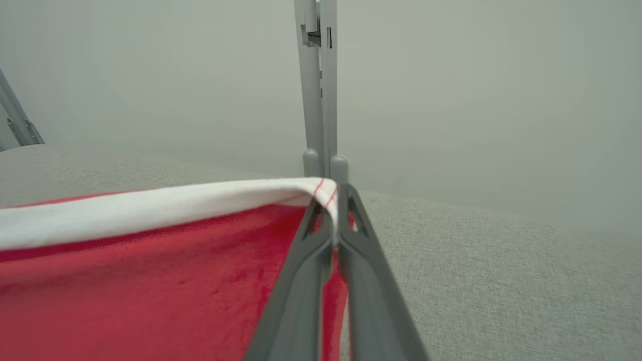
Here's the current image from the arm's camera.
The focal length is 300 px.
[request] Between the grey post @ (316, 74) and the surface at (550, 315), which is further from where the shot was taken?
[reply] The grey post @ (316, 74) sits farther back.
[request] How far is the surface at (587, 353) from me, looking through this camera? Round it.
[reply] 20 cm or so.
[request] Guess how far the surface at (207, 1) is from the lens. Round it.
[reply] Depth: 57 cm.
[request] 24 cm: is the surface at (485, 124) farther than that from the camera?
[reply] yes
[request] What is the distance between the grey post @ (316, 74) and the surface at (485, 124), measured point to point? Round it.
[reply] Estimated: 32 cm.
